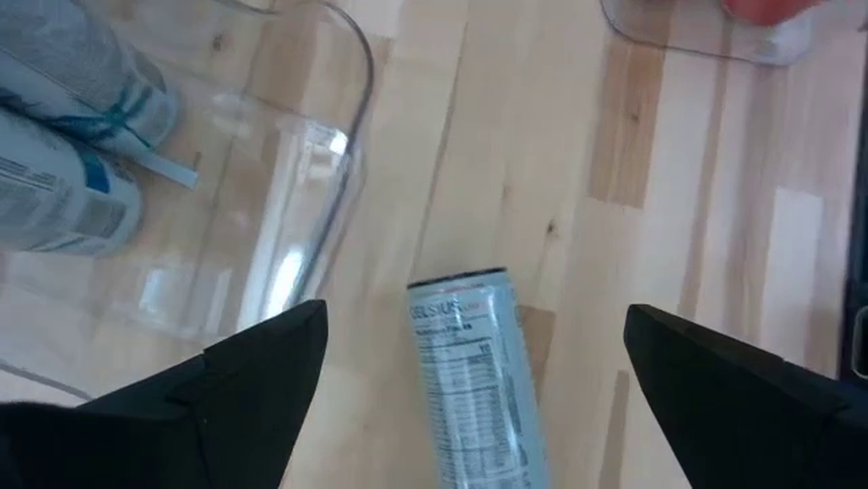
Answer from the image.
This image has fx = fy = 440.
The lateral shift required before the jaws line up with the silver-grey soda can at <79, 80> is 16 centimeters left.
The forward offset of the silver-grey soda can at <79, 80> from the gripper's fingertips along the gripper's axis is 10 centimeters.
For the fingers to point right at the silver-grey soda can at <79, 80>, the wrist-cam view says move up.
